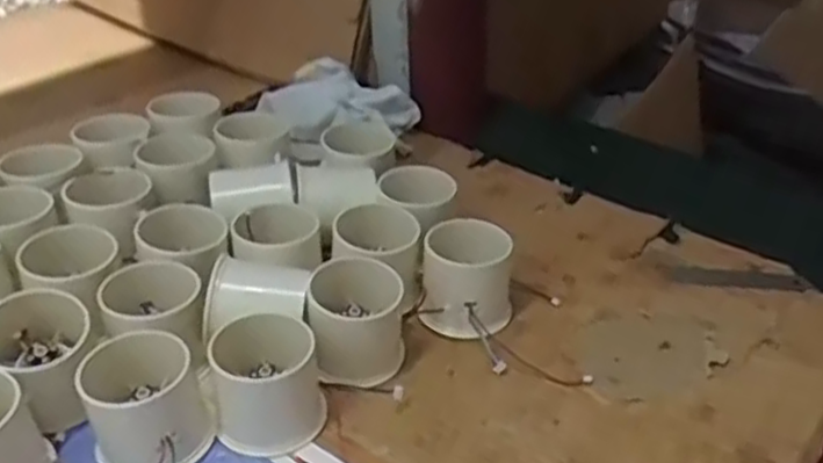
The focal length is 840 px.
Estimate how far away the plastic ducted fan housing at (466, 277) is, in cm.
49.2
